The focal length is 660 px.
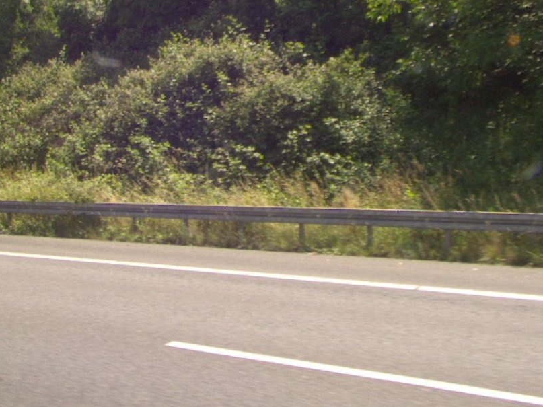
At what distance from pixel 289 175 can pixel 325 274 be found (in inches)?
265

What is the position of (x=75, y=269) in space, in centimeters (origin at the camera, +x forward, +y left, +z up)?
(1004, 307, -100)

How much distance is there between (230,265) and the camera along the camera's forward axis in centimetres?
1077

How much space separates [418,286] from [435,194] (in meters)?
6.39

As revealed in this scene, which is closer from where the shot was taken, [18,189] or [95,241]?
[95,241]

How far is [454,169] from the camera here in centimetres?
1591

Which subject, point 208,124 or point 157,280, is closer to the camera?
point 157,280

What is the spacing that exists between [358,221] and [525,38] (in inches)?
298

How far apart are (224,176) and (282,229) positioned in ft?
16.0

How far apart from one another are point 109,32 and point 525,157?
1904cm

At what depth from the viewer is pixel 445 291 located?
8789mm

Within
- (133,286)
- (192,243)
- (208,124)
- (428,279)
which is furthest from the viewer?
(208,124)

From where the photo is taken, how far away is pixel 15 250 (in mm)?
12253

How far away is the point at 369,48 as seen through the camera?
2053cm

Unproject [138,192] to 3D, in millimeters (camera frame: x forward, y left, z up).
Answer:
(16900, 3464, 254)

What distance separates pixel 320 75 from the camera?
744 inches

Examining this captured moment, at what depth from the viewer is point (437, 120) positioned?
18297mm

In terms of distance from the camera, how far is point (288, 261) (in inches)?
450

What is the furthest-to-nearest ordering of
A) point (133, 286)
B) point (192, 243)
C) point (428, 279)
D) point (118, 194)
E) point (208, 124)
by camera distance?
1. point (208, 124)
2. point (118, 194)
3. point (192, 243)
4. point (428, 279)
5. point (133, 286)

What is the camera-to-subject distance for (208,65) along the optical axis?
63.6 ft

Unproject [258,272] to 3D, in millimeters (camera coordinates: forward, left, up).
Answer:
(10253, 227, -1003)

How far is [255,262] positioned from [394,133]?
672cm

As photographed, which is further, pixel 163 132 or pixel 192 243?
pixel 163 132
